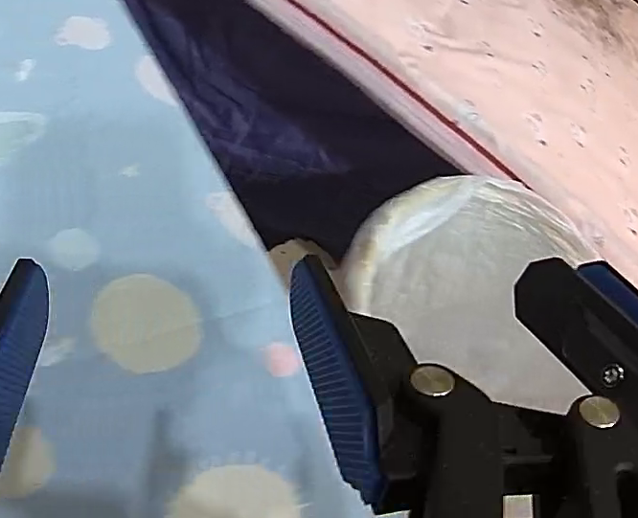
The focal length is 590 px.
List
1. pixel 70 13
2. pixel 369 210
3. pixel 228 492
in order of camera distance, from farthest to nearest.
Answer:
pixel 369 210 > pixel 70 13 > pixel 228 492

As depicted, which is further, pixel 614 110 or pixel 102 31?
pixel 614 110

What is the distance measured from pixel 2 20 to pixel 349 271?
0.268 metres

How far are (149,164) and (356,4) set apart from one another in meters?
0.217

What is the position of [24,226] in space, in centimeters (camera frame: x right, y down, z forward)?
(-14.2, -1.2, 26.2)

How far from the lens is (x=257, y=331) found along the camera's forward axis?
0.300 meters

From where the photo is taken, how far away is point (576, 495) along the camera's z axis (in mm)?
72

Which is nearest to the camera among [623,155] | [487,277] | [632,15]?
[487,277]

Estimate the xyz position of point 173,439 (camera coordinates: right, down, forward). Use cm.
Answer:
(-6.0, 8.4, 25.3)

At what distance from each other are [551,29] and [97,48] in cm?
52.3

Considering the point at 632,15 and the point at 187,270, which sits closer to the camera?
the point at 187,270

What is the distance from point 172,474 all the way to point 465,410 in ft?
0.642

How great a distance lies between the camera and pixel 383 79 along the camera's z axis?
0.425 m

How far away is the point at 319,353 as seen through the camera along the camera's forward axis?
0.109 m

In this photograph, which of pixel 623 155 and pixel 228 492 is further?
pixel 623 155

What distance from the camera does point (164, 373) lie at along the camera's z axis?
0.265 meters

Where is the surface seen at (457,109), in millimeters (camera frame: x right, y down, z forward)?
(106, -105, 425)

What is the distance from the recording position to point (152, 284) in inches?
11.15

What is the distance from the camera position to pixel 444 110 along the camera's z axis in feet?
1.397

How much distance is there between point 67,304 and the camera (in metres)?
0.257

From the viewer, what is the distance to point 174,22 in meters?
0.657

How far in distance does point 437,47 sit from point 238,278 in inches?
10.79

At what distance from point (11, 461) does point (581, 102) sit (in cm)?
57.0
